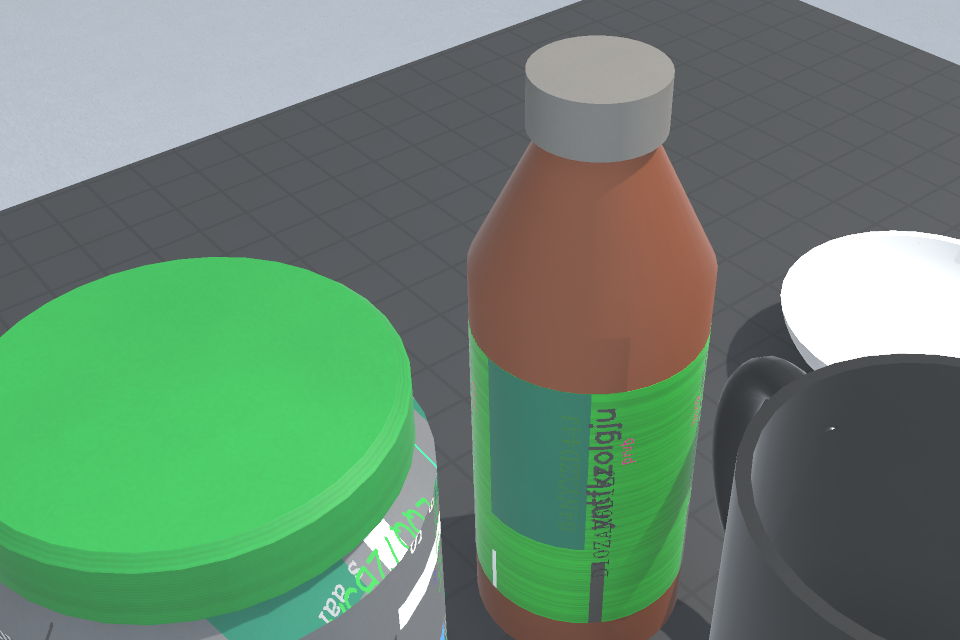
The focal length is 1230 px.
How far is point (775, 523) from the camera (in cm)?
27.4
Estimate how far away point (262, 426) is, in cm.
18.6
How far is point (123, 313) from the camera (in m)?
0.208
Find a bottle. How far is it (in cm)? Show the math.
Position in the image: (588, 353)
Edge pixels: (469, 338), (709, 338)
Apparent size = 709 - 469 = 240 px
Actual size ≈ 5.4 cm
Depth = focal length * actual size / apparent size = 1230 * 5.4 / 240 = 27.7 cm
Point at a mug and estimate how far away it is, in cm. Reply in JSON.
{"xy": [839, 500], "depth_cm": 28.1}
